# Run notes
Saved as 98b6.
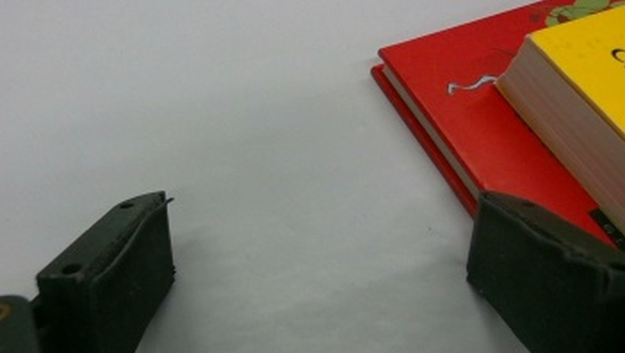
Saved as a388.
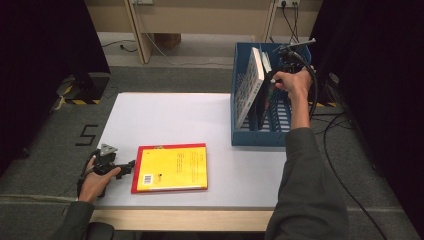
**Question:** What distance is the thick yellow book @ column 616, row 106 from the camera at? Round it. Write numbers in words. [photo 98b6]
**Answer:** ten centimetres

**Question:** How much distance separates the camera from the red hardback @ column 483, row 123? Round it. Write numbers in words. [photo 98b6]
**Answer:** eleven centimetres

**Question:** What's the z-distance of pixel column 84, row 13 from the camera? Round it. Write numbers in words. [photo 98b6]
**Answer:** fifteen centimetres

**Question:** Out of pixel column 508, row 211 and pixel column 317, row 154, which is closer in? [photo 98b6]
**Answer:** pixel column 508, row 211

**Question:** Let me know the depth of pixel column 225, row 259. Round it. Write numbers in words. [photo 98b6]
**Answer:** ten centimetres

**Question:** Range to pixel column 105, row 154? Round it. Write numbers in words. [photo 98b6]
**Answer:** twelve centimetres

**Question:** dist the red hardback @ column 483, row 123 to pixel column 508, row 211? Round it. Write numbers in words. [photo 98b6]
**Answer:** four centimetres

